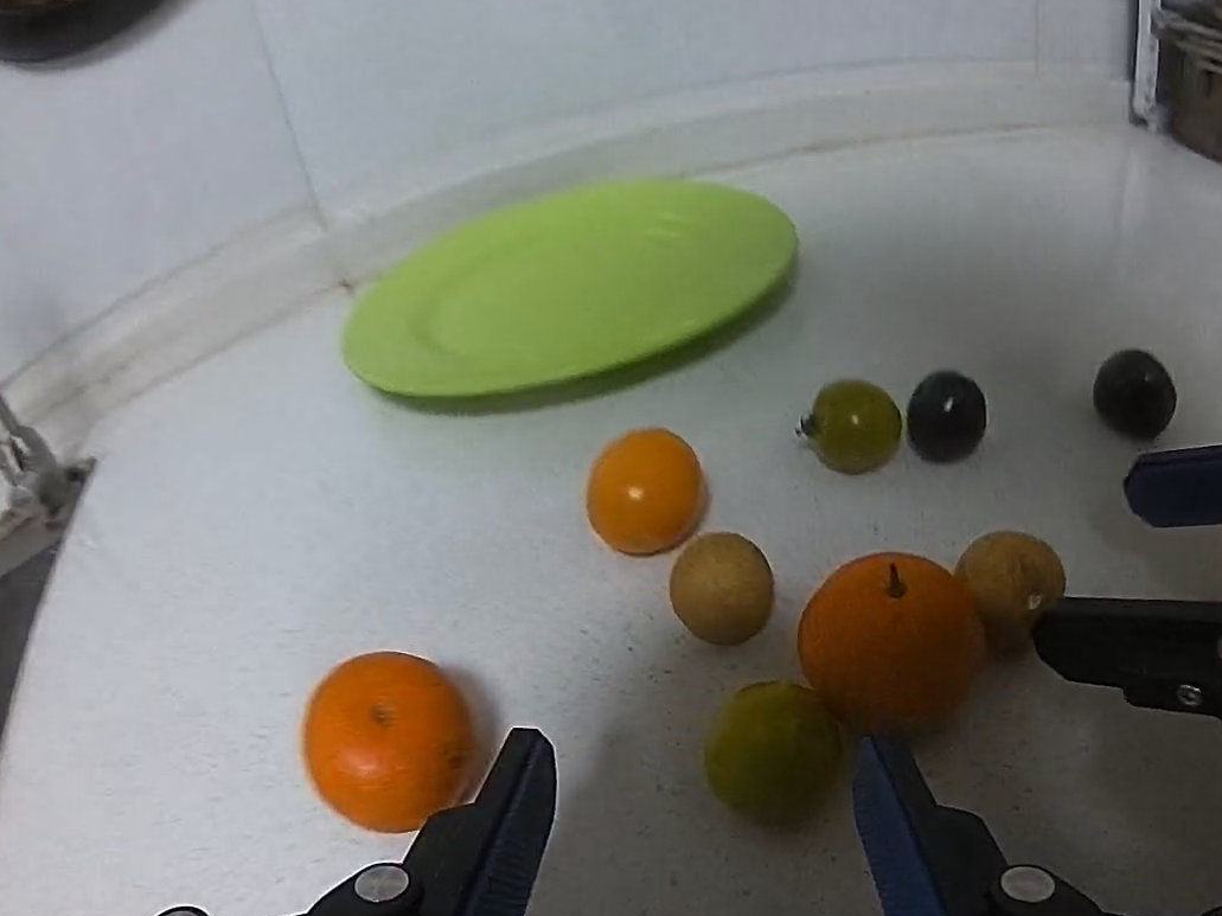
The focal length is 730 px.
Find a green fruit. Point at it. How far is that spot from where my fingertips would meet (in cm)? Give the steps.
Where the fingertips would meet: at (701, 749), depth ≈ 13.1 cm
Green fruit: at (773, 748), depth ≈ 13.6 cm
Ahead = object depth - fingertip depth = 13.6 - 13.1 = 0.5 cm
Right of the fingertips ≈ 1.4 cm
Down from the fingertips ≈ 0.1 cm
Total distance = √(ahead² + right² + down²) = √(0.5² + 1.4² + 0.1²) = 1.5 cm
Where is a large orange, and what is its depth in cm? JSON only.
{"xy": [891, 641], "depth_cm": 13.9}
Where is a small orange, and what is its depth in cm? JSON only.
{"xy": [385, 726], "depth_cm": 13.7}
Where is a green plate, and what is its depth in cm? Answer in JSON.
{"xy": [602, 277], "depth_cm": 33.1}
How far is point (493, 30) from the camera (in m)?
0.342
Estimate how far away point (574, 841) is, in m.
0.149
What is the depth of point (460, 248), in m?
0.365
